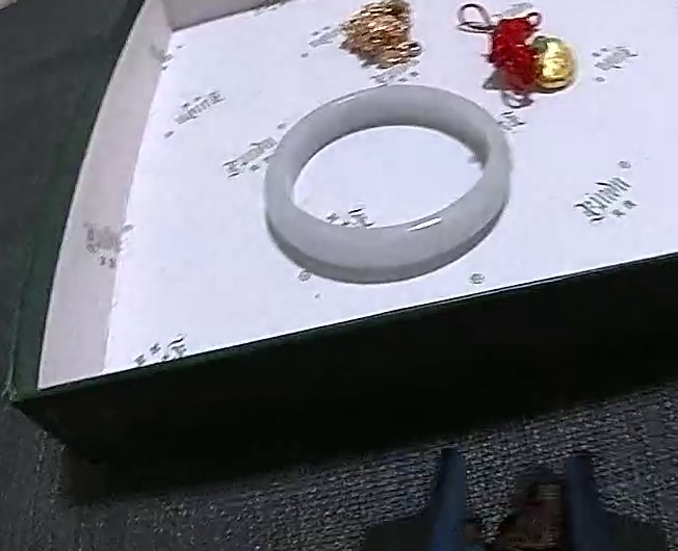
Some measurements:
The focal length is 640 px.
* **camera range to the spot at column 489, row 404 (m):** 0.133
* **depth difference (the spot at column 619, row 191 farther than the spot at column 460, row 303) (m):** 0.056
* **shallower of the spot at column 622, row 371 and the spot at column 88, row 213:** spot at column 622, row 371
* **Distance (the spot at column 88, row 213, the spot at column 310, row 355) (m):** 0.096
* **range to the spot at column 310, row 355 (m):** 0.113
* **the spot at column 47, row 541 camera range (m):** 0.135
